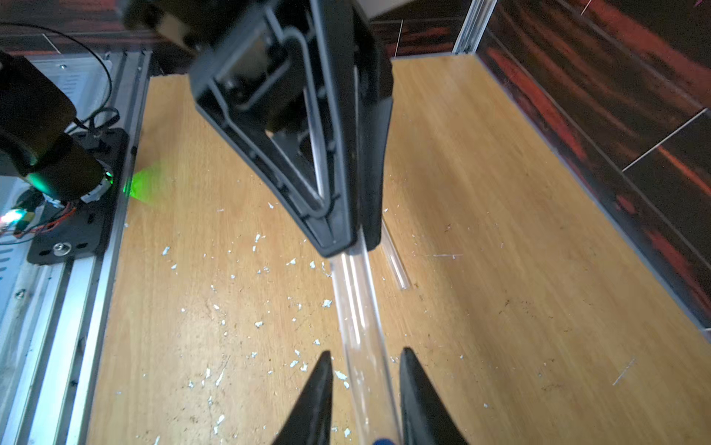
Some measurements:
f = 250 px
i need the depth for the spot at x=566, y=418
0.266 m
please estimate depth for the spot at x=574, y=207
0.411 m
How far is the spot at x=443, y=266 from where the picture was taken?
0.339 m
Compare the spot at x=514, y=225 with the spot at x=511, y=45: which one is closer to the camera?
The spot at x=514, y=225
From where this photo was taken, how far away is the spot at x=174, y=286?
0.296 m
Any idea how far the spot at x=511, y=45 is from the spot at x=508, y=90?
0.084 m
